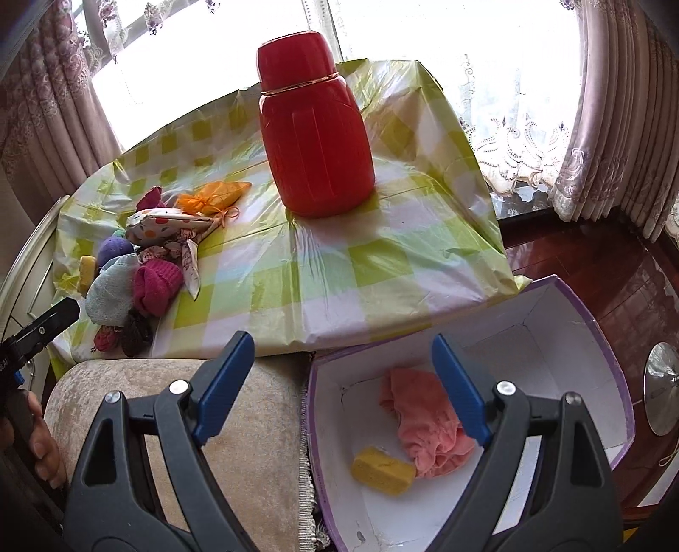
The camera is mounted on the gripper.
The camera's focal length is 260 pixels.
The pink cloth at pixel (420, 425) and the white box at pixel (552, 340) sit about 208mm from each other.
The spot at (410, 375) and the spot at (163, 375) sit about 268mm from each other.
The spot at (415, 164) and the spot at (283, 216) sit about 213mm from each other.
